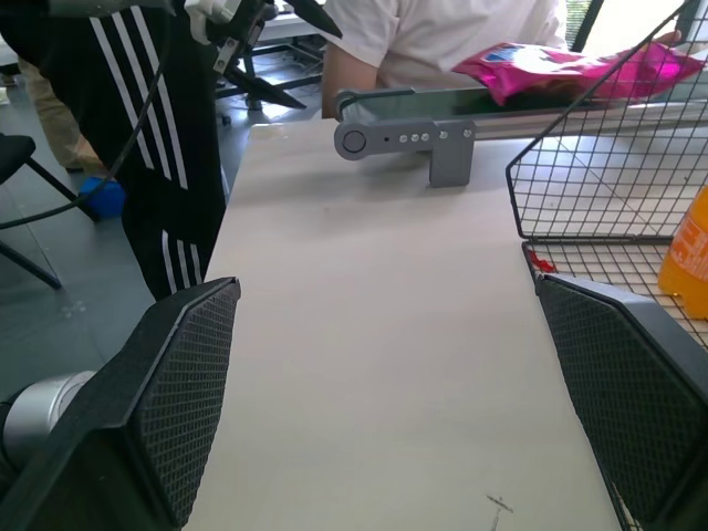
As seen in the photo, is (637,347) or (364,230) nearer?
(637,347)

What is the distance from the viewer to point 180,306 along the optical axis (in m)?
0.076

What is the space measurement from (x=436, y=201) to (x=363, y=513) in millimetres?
299

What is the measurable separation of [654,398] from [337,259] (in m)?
0.312

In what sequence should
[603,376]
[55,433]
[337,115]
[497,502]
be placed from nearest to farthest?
[55,433], [603,376], [497,502], [337,115]

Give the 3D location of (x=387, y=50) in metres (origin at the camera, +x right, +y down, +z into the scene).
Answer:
(0.070, -0.375, 0.775)

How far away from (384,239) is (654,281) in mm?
211

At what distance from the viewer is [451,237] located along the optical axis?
0.384 m

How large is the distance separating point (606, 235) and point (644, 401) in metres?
0.353

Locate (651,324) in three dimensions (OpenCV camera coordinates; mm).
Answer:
(48, 10, 68)

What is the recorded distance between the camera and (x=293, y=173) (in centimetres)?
50.5

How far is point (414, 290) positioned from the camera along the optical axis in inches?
13.17

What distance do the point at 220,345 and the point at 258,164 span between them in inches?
18.94

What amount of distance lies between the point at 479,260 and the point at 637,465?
300 mm

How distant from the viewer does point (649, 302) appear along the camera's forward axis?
74 mm

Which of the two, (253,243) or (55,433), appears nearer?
(55,433)

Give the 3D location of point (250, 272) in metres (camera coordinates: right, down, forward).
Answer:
(-0.081, 0.009, 0.364)

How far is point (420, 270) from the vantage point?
35.2cm

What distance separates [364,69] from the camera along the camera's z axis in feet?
2.413

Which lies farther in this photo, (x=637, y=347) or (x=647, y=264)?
(x=647, y=264)

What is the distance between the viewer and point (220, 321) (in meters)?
0.087

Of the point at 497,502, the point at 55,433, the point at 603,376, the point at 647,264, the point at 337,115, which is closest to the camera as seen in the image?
the point at 55,433

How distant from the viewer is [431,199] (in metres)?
0.436
